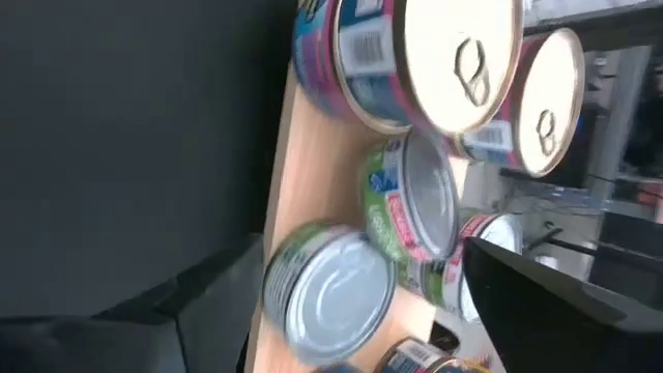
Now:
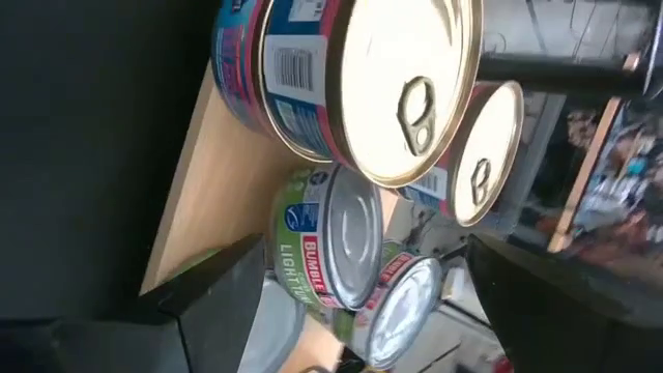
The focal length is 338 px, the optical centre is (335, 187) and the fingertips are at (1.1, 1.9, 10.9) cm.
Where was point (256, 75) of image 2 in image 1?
[334, 64]
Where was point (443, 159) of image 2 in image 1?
[504, 109]
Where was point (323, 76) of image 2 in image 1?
[391, 43]
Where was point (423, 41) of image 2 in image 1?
[467, 6]
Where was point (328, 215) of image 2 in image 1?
[407, 174]
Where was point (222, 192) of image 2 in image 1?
[313, 173]
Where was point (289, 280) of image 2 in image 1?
[380, 237]
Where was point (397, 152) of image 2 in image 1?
[460, 105]
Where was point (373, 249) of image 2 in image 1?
[450, 204]
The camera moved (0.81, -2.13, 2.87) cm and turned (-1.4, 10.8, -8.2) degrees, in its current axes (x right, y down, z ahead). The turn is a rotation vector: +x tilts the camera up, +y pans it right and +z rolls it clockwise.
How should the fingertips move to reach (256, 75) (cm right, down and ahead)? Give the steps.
Same point in image 1: (334, 64)
Lens distortion: small
Corrected for the turn = (334, 64) rotated by (1.4, -10.8, 8.2) degrees = (288, 49)
Disparity in x = 288 - 256 = 32 px
Pixels from centre = 288 - 335 = -47 px
Depth = (focal length × move right - pixels from centre × move ahead) / disparity = (338 × 0.81 - (-47) × 2.87) / 32 = (273.78 - (-134.89)) / 32 = 408.67 / 32 = 12.8 cm
Right of the camera = (x - centre x) × depth / focal length = (256 - 335) × 12.8 / 338 = -3.0 cm
Down from the camera = (y - centre y) × depth / focal length = (75 - 187) × 12.8 / 338 = -4.2 cm
From the fingertips = (right, down, depth) - fingertips = (-3.0, -4.2, 12.8) - (1.1, 1.9, 10.9) = (-4.1, -6.1, 1.9) cm
If I closed now, would that point be between the fingertips? no
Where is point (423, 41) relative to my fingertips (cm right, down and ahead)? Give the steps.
Same point in image 1: (467, 6)
Lens distortion: small
Corrected for the turn = (467, 6) rotated by (1.4, -10.8, 8.2) degrees = (423, 22)
Disparity in y = 22 - 41 = -19 px
Pixels from centre = 22 - 187 = -165 px
Depth = (focal length × move down - pixels from centre × move ahead) / disparity = (338 × (-2.13) - (-165) × 2.87) / (-19) = (-719.94 - (-473.55)) / (-19) = -246.39 / (-19) = 13.0 cm
Right of the camera = (x - centre x) × depth / focal length = (423 - 335) × 13.0 / 338 = 3.4 cm
Down from the camera = (y - centre y) × depth / focal length = (41 - 187) × 13.0 / 338 = -5.6 cm
From the fingertips = (right, down, depth) - fingertips = (3.4, -5.6, 13.0) - (1.1, 1.9, 10.9) = (2.3, -7.5, 2.1) cm
If I closed now, would that point be between the fingertips? no
